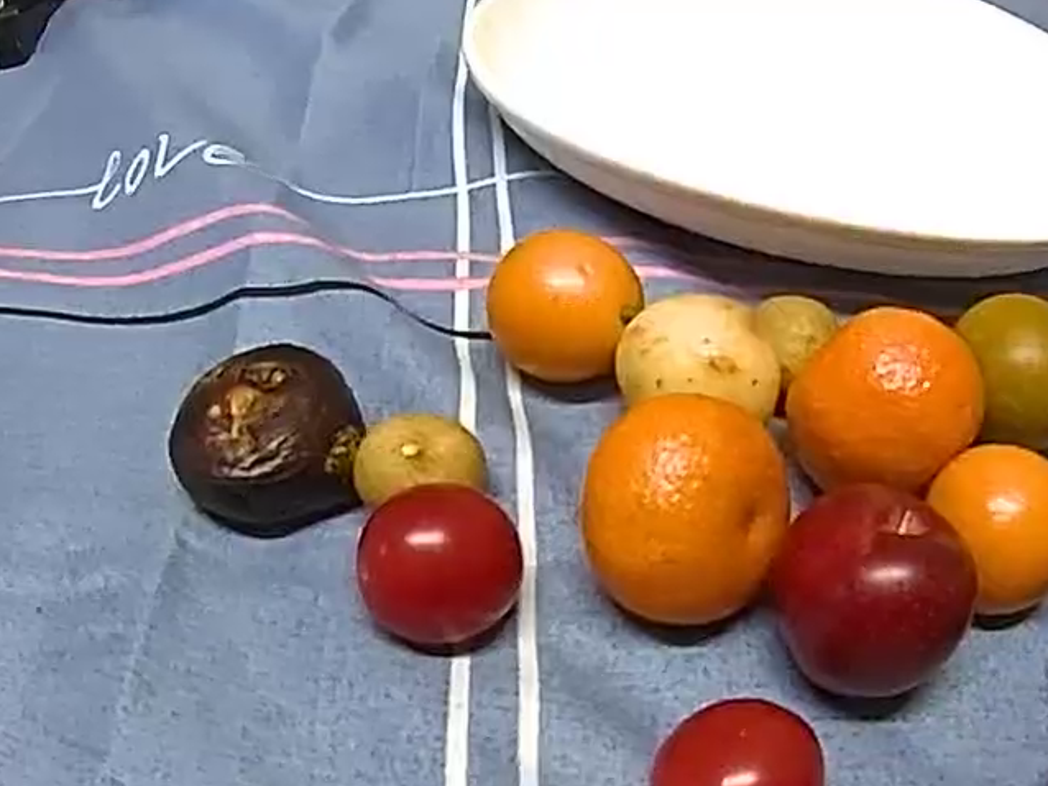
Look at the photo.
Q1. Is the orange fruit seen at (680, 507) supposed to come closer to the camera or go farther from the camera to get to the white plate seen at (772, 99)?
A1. farther

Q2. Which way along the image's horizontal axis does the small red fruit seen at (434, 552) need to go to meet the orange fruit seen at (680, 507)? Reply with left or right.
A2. right

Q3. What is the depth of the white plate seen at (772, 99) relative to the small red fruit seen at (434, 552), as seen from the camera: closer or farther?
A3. farther

